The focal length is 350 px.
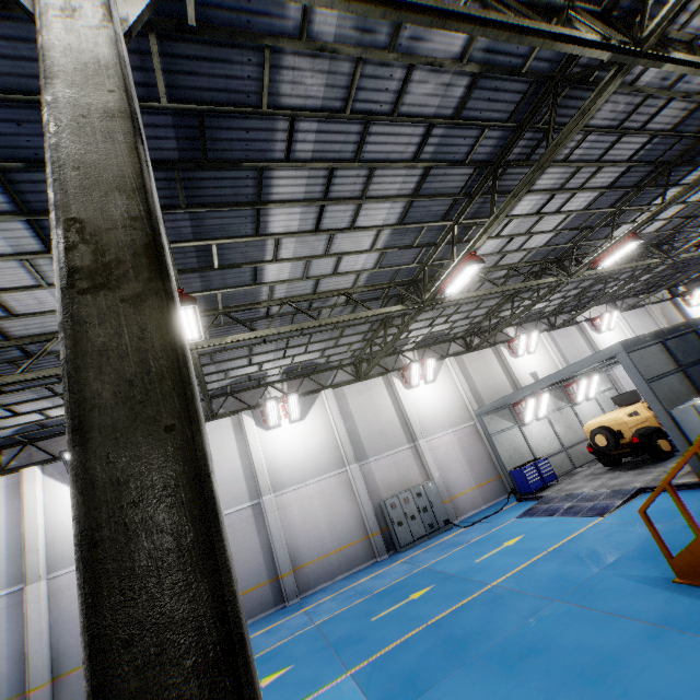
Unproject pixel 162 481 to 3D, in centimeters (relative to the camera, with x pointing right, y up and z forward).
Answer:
(-67, -47, 125)

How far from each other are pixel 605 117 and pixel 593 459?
16.3 m

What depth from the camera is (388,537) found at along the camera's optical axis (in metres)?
15.8

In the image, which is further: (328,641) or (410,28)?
(328,641)

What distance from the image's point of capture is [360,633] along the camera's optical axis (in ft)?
29.1

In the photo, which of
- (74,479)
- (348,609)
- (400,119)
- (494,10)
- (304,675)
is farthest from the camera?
(348,609)

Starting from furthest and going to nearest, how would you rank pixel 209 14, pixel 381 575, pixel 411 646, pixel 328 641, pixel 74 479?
1. pixel 381 575
2. pixel 328 641
3. pixel 411 646
4. pixel 209 14
5. pixel 74 479

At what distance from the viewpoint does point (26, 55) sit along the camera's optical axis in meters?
4.10

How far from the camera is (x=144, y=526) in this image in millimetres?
1184

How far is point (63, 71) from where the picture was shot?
196 centimetres

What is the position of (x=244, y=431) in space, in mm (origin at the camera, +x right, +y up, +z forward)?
(-4801, -3707, 15922)

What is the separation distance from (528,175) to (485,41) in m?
2.89

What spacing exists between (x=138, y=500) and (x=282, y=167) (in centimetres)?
676

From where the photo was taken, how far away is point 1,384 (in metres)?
7.82

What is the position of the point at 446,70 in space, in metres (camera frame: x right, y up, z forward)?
(1.66, 4.81, 6.02)

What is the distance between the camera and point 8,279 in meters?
6.80

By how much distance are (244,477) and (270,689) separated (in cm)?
827

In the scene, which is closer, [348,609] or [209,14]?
[209,14]

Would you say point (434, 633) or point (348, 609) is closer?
point (434, 633)

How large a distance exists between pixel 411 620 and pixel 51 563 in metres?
12.8

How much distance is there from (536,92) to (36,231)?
32.0 ft

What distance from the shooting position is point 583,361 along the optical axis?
39.9ft

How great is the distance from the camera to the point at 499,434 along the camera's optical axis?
685 inches
